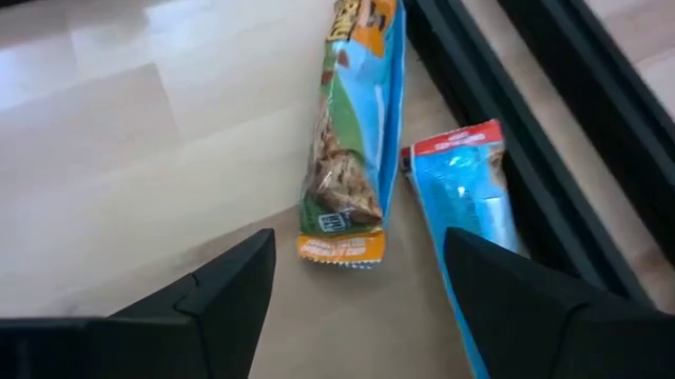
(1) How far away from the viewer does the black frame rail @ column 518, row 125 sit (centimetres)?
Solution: 13.8 cm
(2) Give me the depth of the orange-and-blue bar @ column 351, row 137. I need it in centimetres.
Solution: 12.7 cm
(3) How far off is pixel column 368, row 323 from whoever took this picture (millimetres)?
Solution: 132 mm
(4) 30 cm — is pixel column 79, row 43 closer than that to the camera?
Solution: Yep
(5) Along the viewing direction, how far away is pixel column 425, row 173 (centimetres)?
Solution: 13.3 cm
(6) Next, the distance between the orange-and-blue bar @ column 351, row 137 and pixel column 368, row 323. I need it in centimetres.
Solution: 7.1 cm
